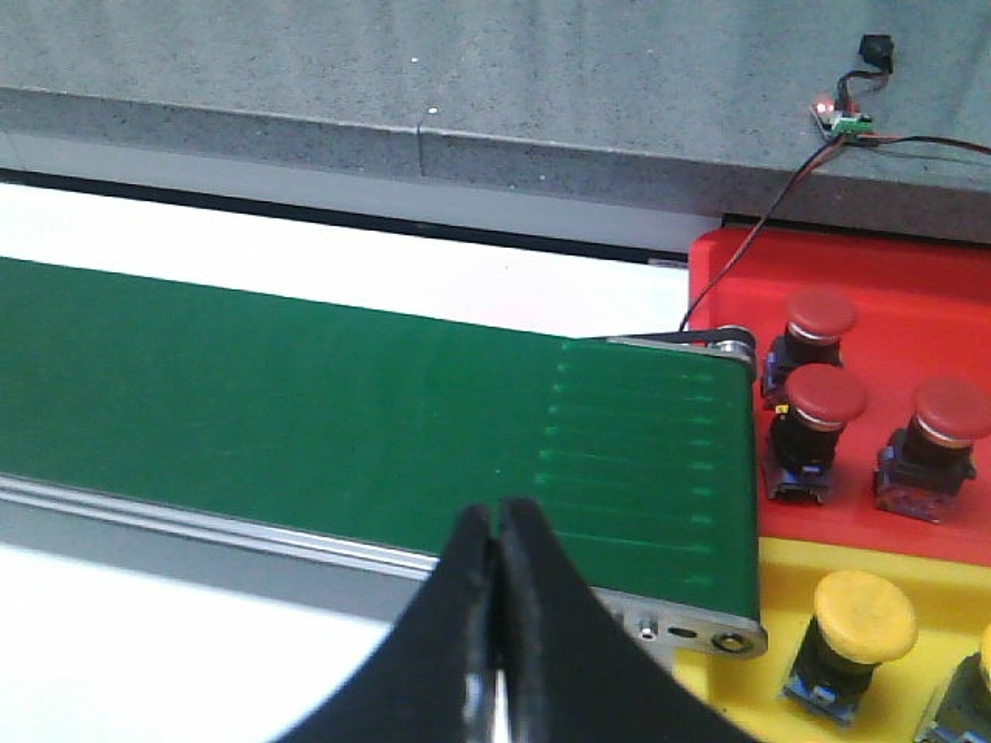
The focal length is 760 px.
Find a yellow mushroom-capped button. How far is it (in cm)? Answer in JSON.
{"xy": [864, 615], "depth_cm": 29.6}
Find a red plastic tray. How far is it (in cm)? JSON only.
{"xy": [920, 294], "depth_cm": 53.6}
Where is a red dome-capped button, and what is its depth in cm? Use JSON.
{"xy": [951, 406], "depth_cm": 36.9}
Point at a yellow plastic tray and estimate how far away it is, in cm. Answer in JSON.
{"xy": [948, 592], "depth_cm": 35.8}
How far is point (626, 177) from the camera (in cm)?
52.3
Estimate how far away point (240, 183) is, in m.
0.622
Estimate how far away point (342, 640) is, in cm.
37.5
